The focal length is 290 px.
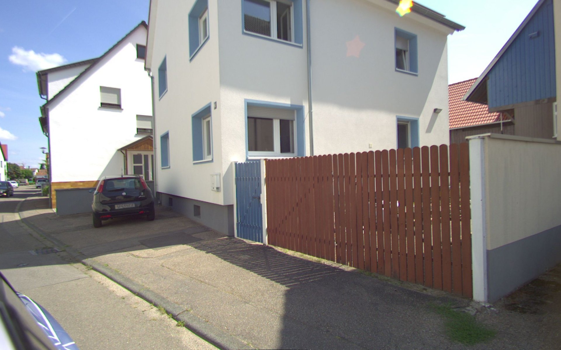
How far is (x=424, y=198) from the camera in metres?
3.38

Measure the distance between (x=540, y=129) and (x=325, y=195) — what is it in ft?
43.8

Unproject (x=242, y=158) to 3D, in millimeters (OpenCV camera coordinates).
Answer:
(-771, -347, 6645)

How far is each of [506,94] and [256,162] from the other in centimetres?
1375

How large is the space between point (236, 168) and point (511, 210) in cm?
469

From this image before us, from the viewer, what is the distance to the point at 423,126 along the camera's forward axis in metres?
10.3

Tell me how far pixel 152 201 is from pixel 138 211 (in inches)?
18.9

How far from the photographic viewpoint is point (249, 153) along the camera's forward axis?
6.77 meters

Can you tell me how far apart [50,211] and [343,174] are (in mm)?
14181

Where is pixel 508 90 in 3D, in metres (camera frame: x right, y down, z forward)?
(10.67, -3.71, 13.36)

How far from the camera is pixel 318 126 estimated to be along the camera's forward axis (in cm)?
782

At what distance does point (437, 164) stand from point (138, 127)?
17.4 m

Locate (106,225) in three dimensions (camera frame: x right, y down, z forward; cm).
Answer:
(-491, 146, 845)

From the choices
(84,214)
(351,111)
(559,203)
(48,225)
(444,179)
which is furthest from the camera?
(84,214)

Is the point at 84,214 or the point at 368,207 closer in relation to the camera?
the point at 368,207

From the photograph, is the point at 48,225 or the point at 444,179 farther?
the point at 48,225

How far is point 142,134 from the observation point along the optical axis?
56.2 feet

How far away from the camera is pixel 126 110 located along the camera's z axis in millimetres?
16696

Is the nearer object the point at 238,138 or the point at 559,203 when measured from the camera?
the point at 559,203

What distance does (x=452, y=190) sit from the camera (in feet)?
10.4

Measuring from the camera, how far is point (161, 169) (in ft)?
40.2

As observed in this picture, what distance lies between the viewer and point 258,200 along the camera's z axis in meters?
5.88

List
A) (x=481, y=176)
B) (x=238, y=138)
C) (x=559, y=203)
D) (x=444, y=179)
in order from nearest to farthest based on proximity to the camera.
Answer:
(x=481, y=176) → (x=444, y=179) → (x=559, y=203) → (x=238, y=138)
